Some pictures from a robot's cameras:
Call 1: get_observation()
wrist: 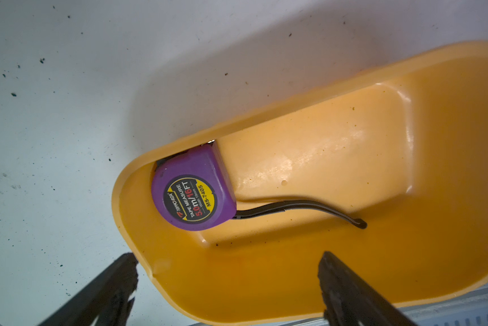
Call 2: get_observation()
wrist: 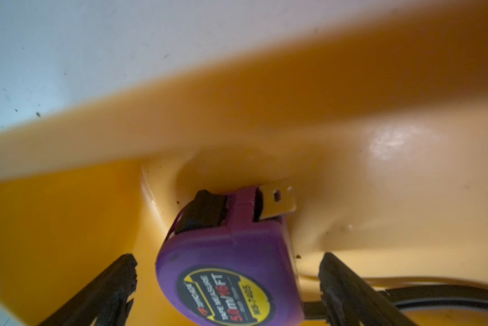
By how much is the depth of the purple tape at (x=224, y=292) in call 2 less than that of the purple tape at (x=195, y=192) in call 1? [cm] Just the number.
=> 7.8
